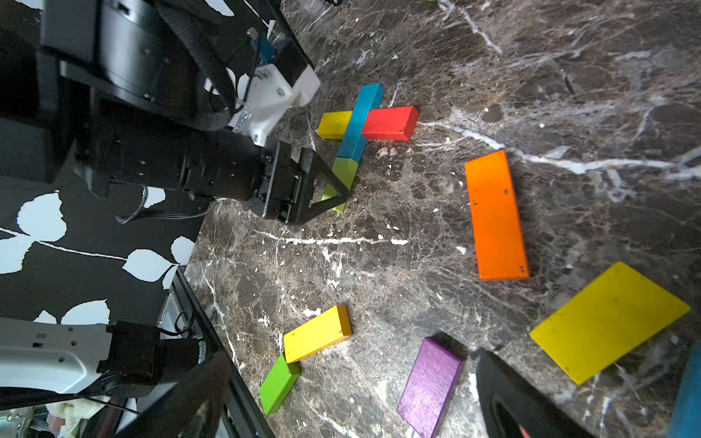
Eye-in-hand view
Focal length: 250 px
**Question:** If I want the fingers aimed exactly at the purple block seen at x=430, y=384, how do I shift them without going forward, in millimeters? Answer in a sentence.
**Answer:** The lateral and vertical move bringing the gripper in line with the purple block seen at x=430, y=384 is 60 millimeters right and 88 millimeters down.

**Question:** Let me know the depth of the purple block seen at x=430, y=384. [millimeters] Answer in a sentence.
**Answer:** Seen from the camera, the purple block seen at x=430, y=384 lies at a depth of 178 millimeters.

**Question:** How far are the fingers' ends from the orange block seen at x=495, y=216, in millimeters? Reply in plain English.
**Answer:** Straight-line range from the fingertips to the orange block seen at x=495, y=216: 146 millimeters.

